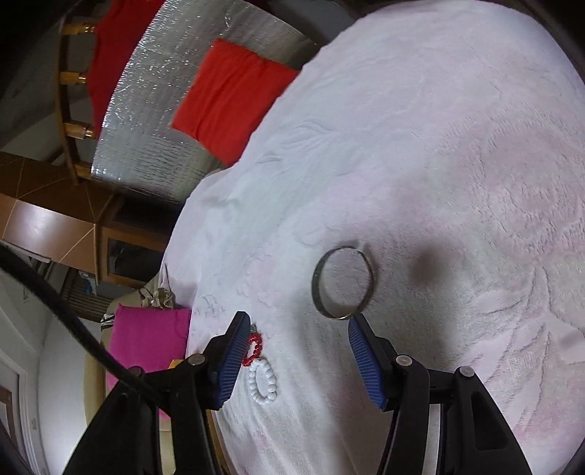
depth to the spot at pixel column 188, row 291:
0.675 metres
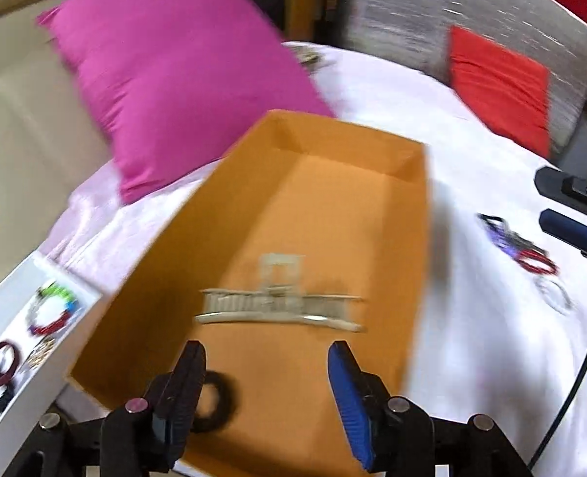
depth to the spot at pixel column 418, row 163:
0.326 metres
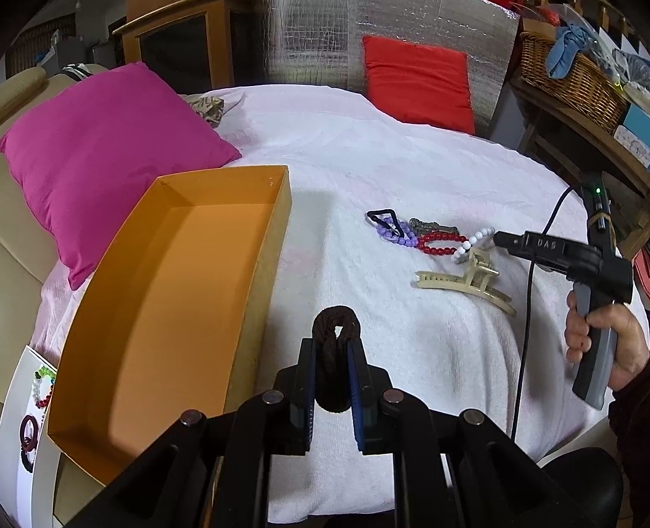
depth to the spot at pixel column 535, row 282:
0.283 metres
